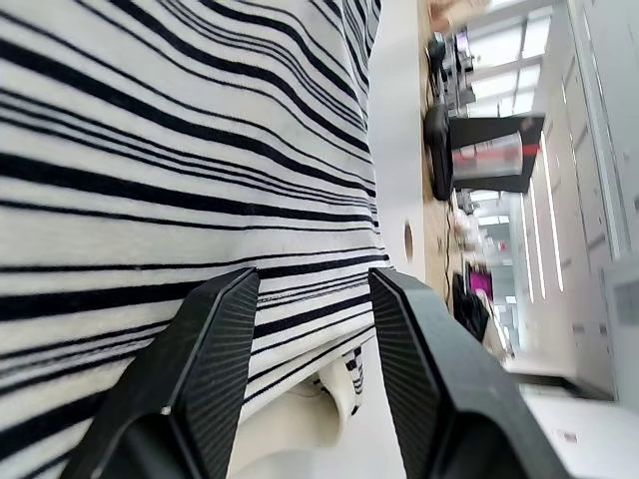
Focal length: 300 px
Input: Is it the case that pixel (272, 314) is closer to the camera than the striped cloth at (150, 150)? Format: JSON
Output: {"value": false}
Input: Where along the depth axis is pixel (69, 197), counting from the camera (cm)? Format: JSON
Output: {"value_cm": 6.9}
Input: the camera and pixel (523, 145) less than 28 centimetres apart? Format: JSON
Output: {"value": false}
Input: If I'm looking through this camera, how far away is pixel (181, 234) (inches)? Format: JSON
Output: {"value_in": 3.5}
